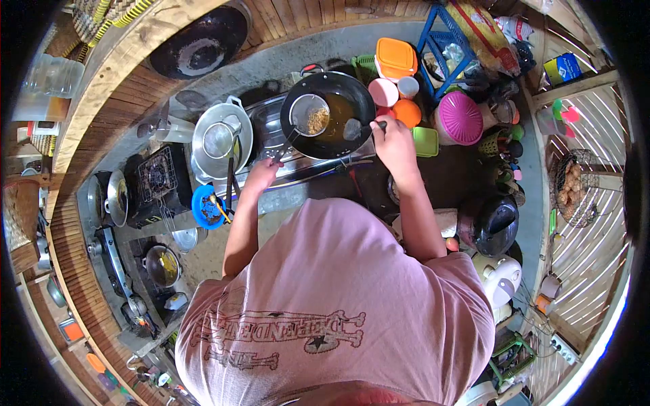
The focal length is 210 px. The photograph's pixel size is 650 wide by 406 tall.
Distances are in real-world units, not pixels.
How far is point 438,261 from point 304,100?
641mm

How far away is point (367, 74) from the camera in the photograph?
0.82 meters

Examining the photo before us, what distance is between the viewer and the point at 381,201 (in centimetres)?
88.9

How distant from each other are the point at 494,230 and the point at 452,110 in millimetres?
487

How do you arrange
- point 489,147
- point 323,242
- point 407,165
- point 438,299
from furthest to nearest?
point 489,147
point 407,165
point 323,242
point 438,299

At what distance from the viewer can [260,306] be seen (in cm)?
22.8

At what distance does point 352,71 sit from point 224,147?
0.66 m

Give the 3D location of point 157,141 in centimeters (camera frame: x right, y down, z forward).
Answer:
(-92.5, -30.0, 86.3)

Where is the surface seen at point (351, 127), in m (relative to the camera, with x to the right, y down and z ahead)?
(0.102, -0.238, 0.700)

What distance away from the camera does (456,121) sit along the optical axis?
627mm

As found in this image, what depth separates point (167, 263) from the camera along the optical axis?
162.1cm

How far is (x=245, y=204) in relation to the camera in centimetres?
49.4

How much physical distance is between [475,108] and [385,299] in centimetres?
80.1

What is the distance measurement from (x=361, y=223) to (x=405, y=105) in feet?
1.99

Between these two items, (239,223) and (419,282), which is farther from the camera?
(239,223)

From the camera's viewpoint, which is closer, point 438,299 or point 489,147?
point 438,299

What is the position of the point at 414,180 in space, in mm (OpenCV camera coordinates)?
(192, -31, 406)

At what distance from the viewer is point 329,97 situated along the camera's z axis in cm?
70.7

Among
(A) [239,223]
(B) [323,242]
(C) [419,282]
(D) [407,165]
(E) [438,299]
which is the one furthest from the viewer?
(A) [239,223]

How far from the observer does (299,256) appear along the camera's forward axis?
0.31 meters

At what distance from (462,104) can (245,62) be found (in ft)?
2.82

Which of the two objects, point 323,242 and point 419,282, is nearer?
point 419,282

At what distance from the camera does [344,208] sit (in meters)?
0.44
